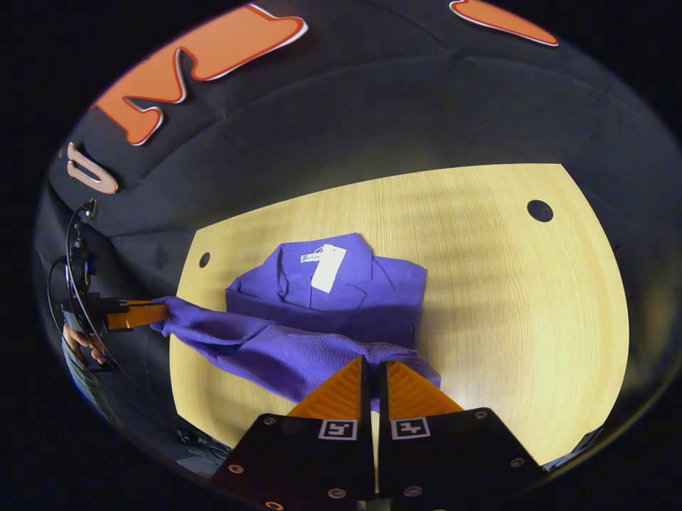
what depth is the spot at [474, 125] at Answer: 24.8 cm
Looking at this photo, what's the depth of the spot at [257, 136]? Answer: 29.6 cm
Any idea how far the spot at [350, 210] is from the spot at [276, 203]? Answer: 23.1 cm
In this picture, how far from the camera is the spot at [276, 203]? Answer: 57.9 cm
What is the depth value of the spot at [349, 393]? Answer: 9.5 cm
